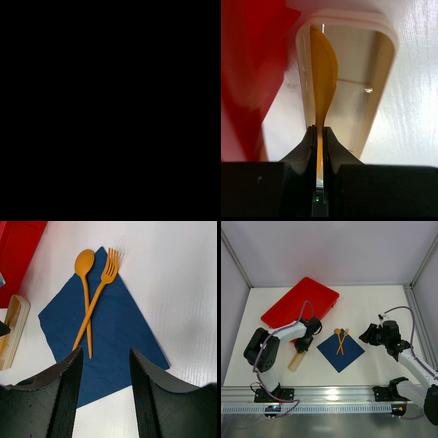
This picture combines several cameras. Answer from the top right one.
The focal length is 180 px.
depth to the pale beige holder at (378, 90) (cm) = 12.0
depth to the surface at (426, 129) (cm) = 14.2
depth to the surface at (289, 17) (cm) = 8.5
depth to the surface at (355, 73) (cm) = 11.3
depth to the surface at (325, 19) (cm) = 9.0
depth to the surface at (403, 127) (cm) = 14.7
